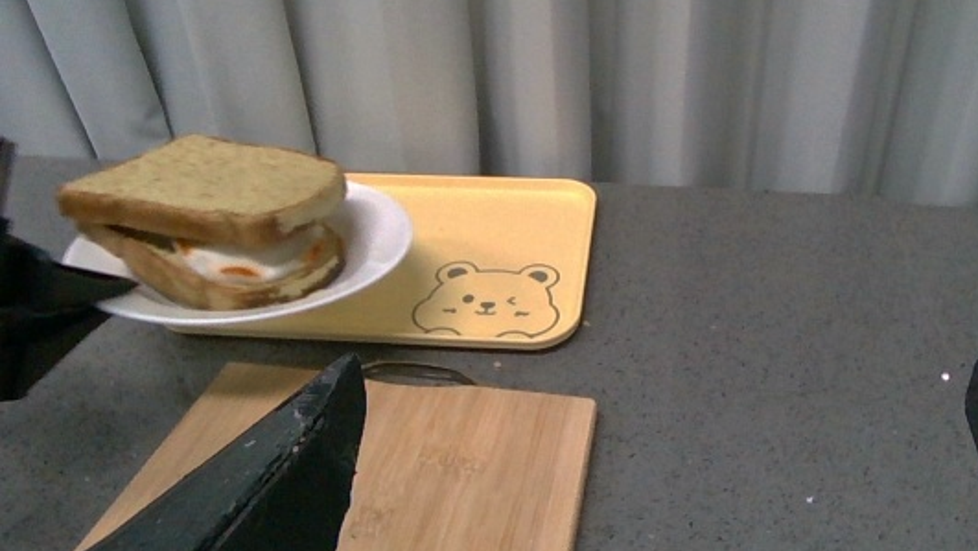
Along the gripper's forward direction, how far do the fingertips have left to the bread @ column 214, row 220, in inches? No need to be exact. 11
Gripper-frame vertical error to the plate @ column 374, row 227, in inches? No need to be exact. 7 down
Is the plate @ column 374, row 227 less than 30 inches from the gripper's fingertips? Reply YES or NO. YES
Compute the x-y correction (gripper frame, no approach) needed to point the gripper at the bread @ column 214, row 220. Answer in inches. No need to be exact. 9 left / 5 down
